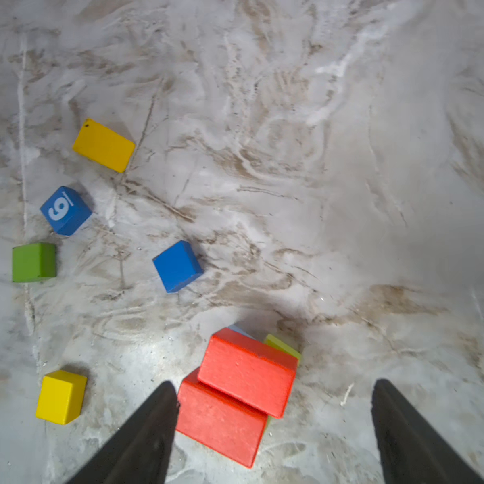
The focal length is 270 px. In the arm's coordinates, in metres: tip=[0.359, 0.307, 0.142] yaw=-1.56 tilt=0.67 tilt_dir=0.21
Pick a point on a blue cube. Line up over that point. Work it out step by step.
Blue cube: pixel (177, 266)
Going straight down, the gripper lands at: (297, 338)
Offset right in the image ≈ -0.094 m
Offset up in the image ≈ 0.054 m
Image right, in the arm's axes = (cos(yaw), sin(yaw)) = (cos(-1.56), sin(-1.56)) = (0.011, -1.000)
Image up, in the arm's axes = (-sin(yaw), cos(yaw)) = (1.000, 0.011)
Move = offset right * image right + offset up * image up = -0.094 * (0.011, -1.000) + 0.054 * (1.000, 0.011) = (0.053, 0.095) m
Target = tip + move = (0.359, 0.307) + (0.053, 0.095) = (0.412, 0.402) m
Length of the move = sqrt(0.053^2 + 0.095^2) = 0.109 m
Lined up already (within 0.02 m)? 0.109 >= 0.02, so no
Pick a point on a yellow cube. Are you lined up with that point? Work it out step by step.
Yellow cube: pixel (59, 407)
Going straight down, the gripper lands at: (297, 338)
Offset right in the image ≈ -0.192 m
Offset up in the image ≈ -0.050 m
Image right, in the arm's axes = (cos(yaw), sin(yaw)) = (cos(-1.56), sin(-1.56)) = (0.011, -1.000)
Image up, in the arm's axes = (-sin(yaw), cos(yaw)) = (1.000, 0.011)
Move = offset right * image right + offset up * image up = -0.192 * (0.011, -1.000) + (-0.050) * (1.000, 0.011) = (-0.052, 0.191) m
Target = tip + move = (0.359, 0.307) + (-0.052, 0.191) = (0.307, 0.498) m
Length of the move = sqrt((-0.052)^2 + 0.191^2) = 0.198 m
Lined up (within 0.02 m)? 0.198 >= 0.02, so no
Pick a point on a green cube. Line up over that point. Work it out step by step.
Green cube: pixel (35, 256)
Going straight down, the gripper lands at: (297, 338)
Offset right in the image ≈ -0.228 m
Offset up in the image ≈ 0.065 m
Image right, in the arm's axes = (cos(yaw), sin(yaw)) = (cos(-1.56), sin(-1.56)) = (0.011, -1.000)
Image up, in the arm's axes = (-sin(yaw), cos(yaw)) = (1.000, 0.011)
Move = offset right * image right + offset up * image up = -0.228 * (0.011, -1.000) + 0.065 * (1.000, 0.011) = (0.062, 0.229) m
Target = tip + move = (0.359, 0.307) + (0.062, 0.229) = (0.421, 0.536) m
Length of the move = sqrt(0.062^2 + 0.229^2) = 0.237 m
Lined up already (within 0.02 m)? 0.237 >= 0.02, so no
